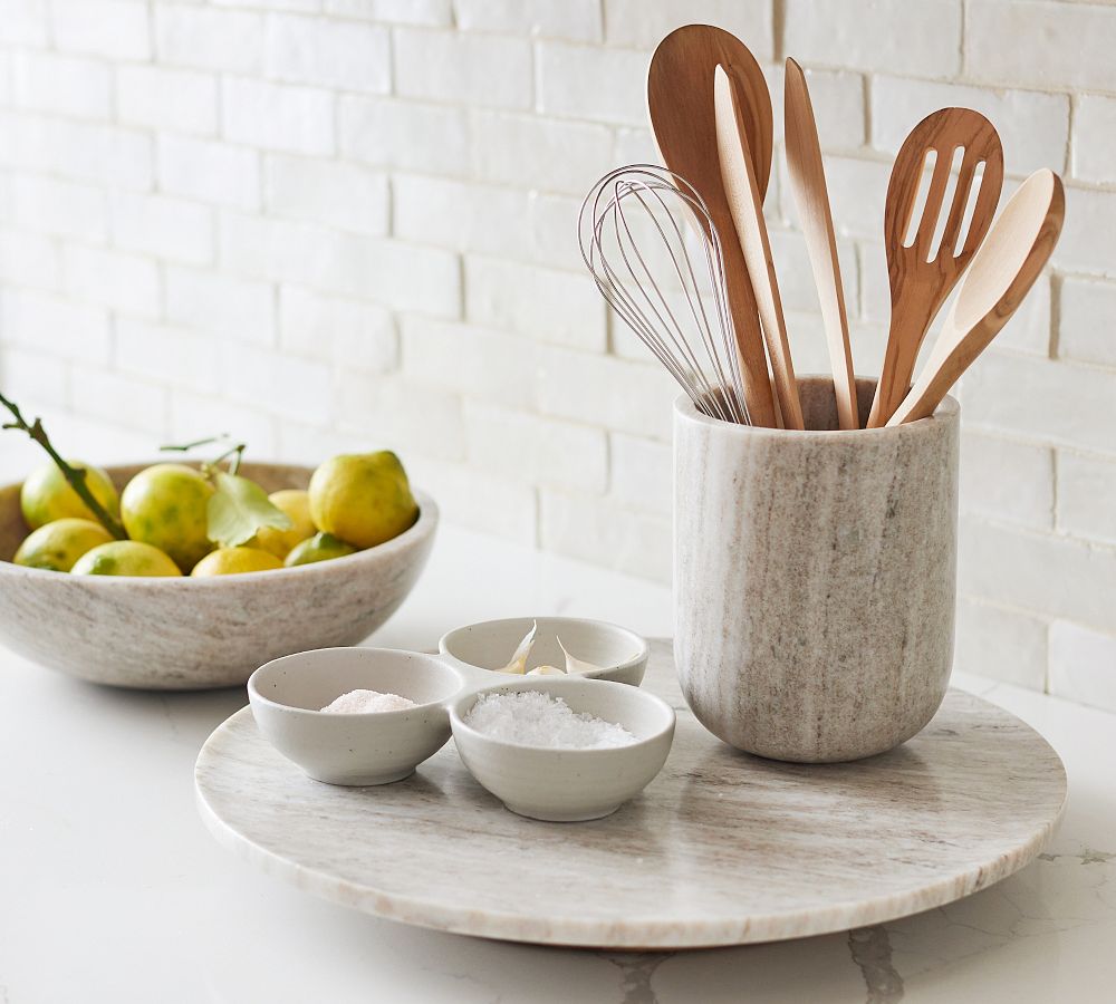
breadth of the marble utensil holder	12.1 centimeters
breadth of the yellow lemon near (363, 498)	5.6 centimeters
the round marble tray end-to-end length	34.6 centimeters
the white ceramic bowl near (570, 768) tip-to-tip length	8.7 centimeters
